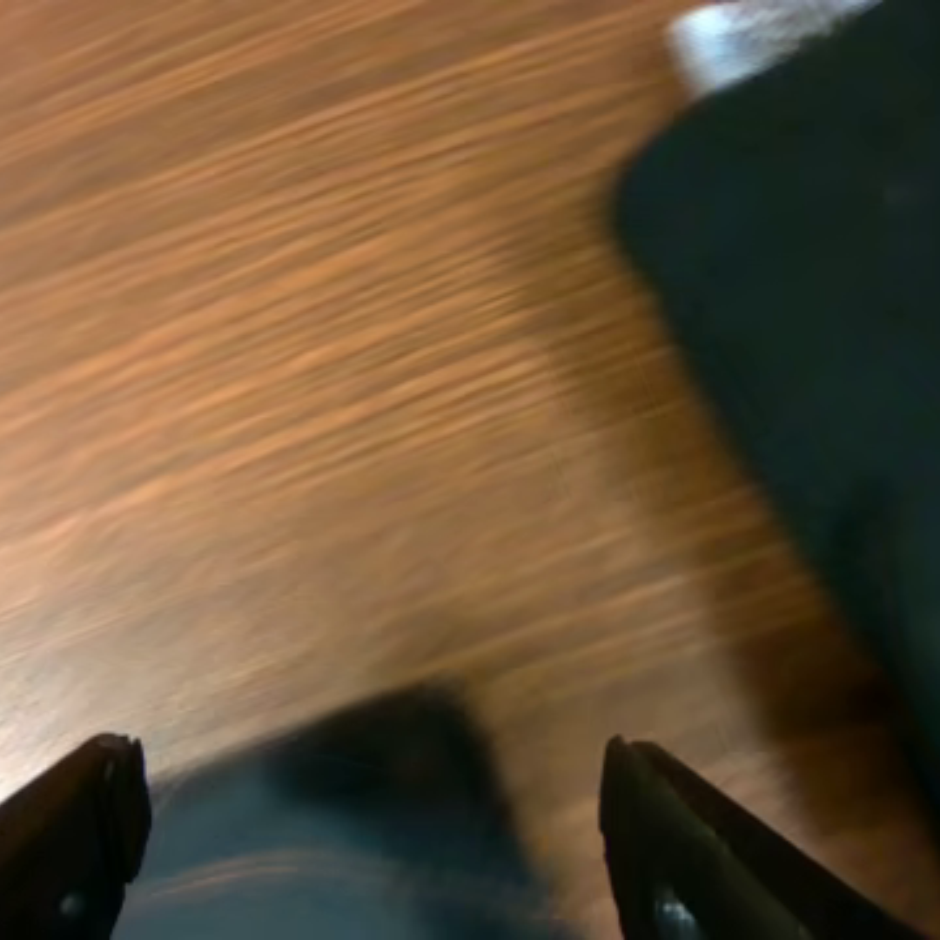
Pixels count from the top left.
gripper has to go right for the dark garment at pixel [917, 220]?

yep

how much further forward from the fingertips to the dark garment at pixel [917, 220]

About 2.4 inches, forward only.

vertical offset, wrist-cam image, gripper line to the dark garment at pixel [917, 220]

Jog 2.1 inches up.

